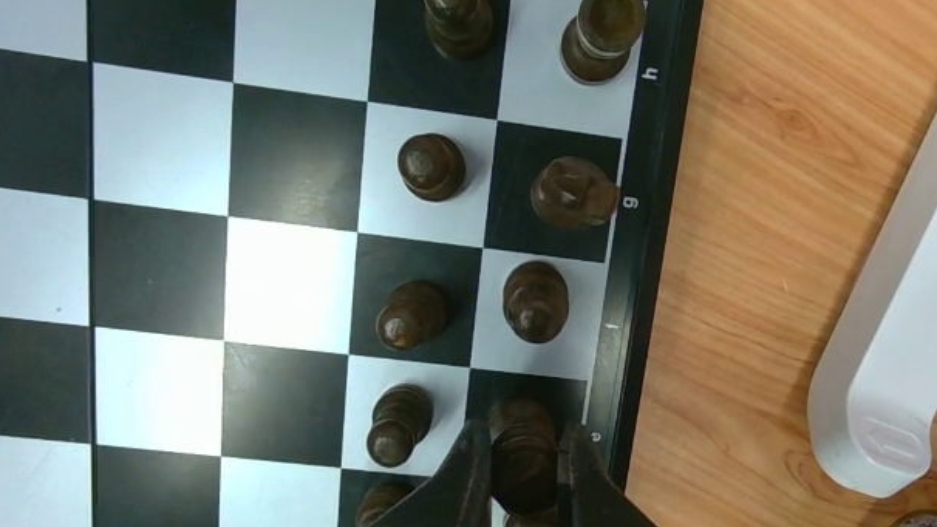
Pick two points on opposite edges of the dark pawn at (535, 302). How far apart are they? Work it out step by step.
True size ~ 1.4 cm
Edge pixels: (503, 302), (568, 302)
Apparent size = 568 - 503 = 65 px
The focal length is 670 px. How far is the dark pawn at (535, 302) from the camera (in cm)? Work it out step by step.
Distance = focal length * true size / apparent size = 670 * 1.4 / 65 = 14.4 cm
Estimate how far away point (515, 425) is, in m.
0.153
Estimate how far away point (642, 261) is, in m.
0.174
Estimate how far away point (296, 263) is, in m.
0.167
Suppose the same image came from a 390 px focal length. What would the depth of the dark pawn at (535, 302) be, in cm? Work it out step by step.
Distance = focal length * true size / apparent size = 390 * 1.4 / 65 = 8.4 cm
